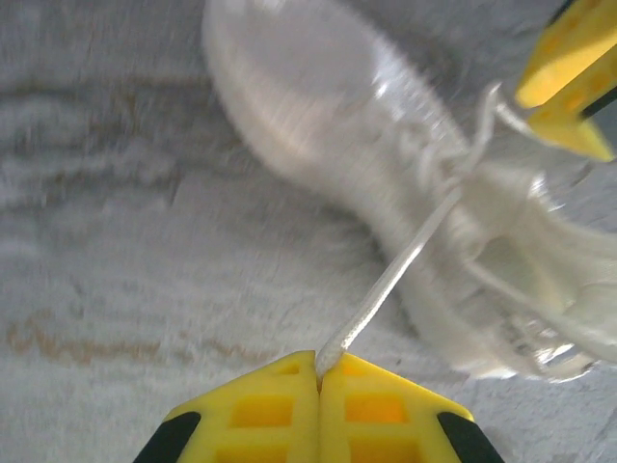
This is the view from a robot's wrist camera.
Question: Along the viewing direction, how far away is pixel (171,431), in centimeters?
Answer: Somewhere near 5.9 centimeters.

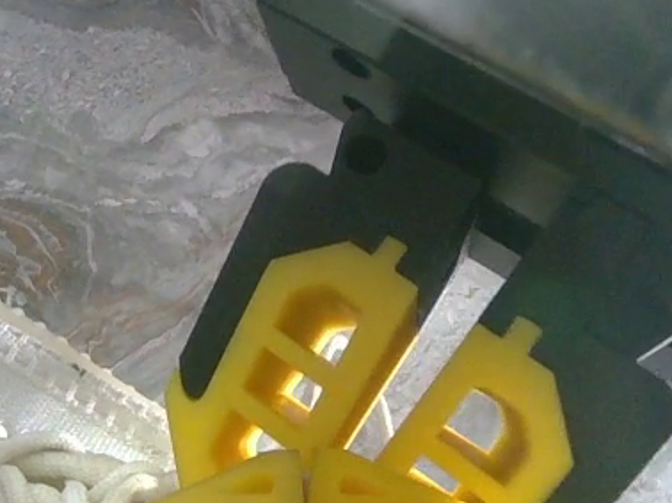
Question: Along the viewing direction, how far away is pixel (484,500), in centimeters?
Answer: Somewhere near 9.2 centimeters.

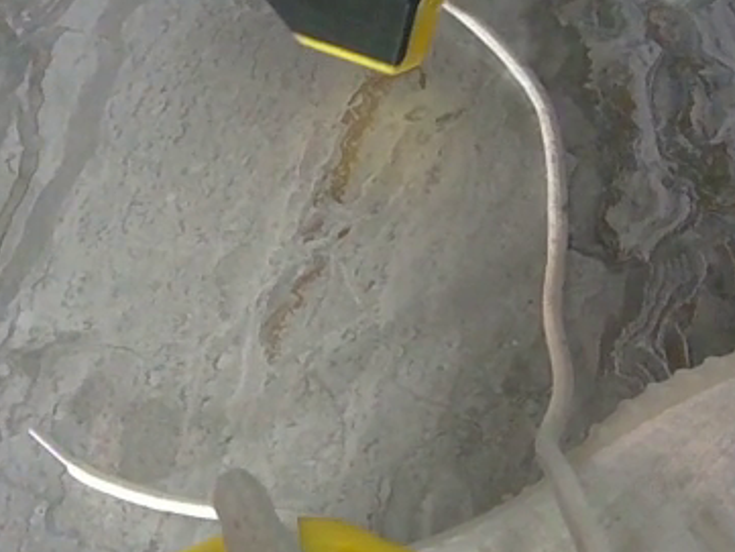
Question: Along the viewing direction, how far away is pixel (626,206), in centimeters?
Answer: Somewhere near 23.5 centimeters.

